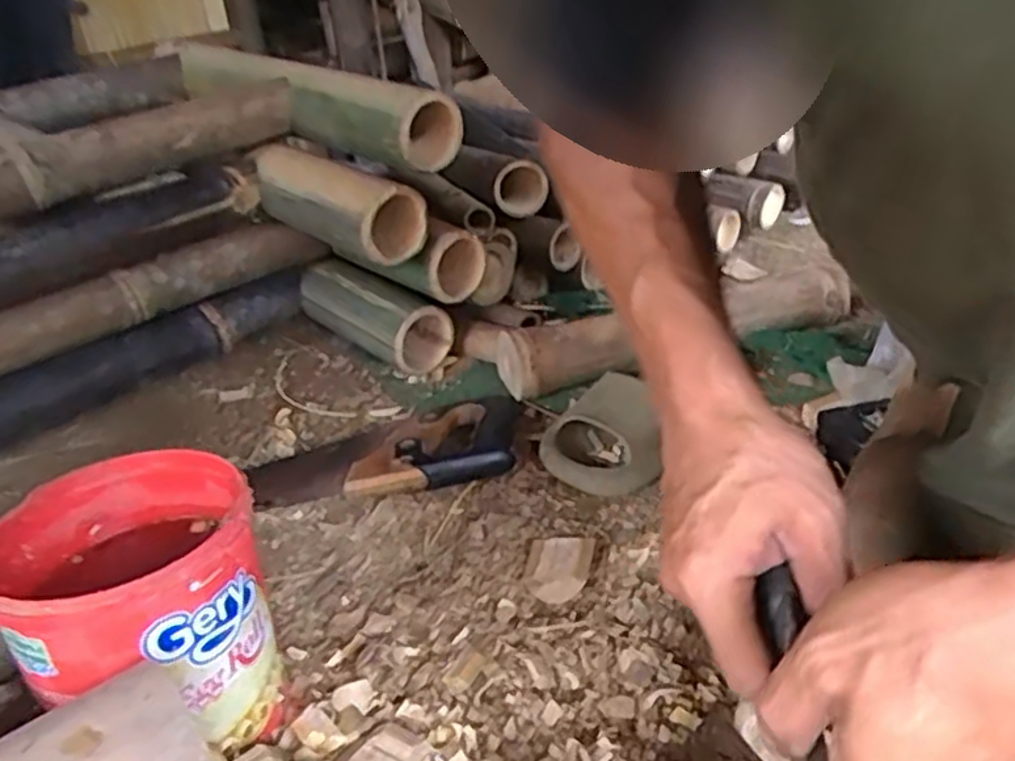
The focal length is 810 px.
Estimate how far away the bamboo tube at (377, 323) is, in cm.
88.9
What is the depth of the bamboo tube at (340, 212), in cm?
81.9
